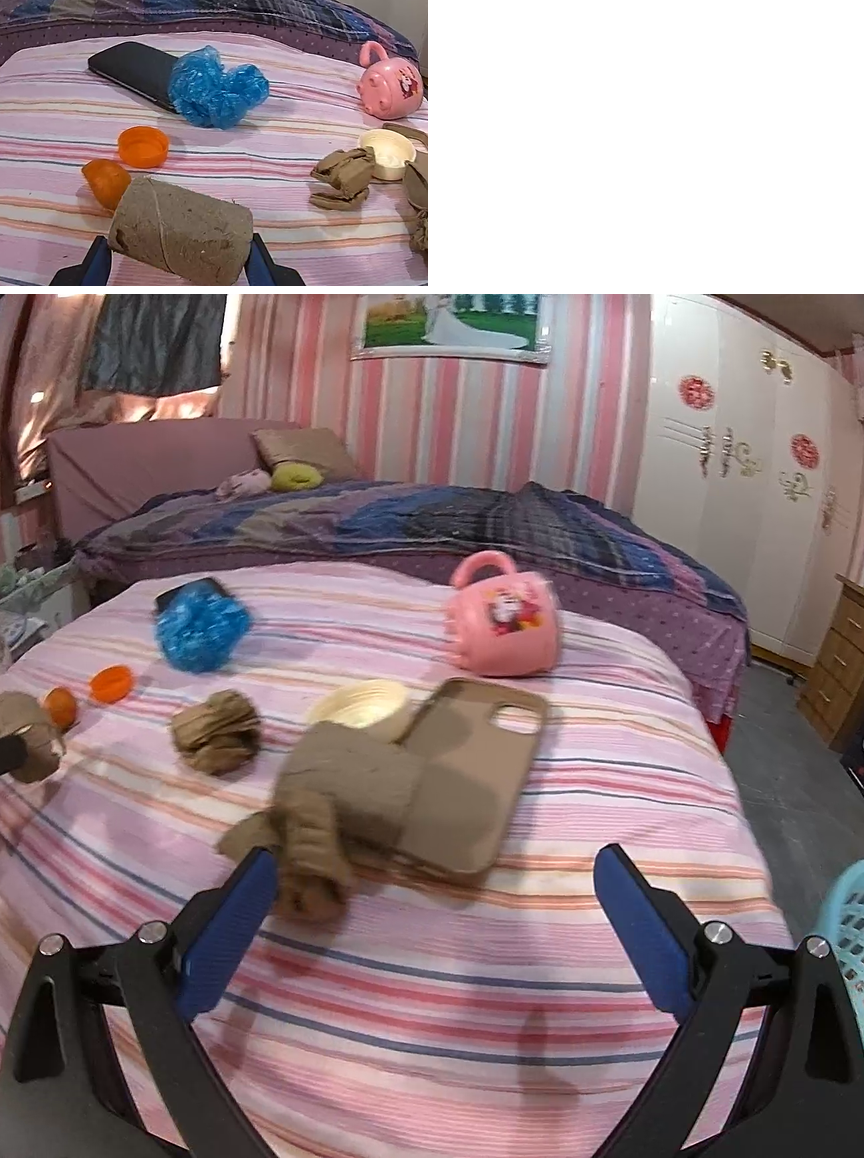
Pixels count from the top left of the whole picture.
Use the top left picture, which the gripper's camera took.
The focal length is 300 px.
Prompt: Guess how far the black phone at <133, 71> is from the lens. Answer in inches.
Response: ~12.7 inches

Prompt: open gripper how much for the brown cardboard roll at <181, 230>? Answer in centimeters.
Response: ~3.4 centimeters

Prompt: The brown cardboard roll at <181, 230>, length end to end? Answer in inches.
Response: ~2.1 inches

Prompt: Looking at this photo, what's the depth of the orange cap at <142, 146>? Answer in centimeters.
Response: ~23.4 centimeters

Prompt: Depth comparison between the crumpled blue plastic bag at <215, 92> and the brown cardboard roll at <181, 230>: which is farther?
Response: The crumpled blue plastic bag

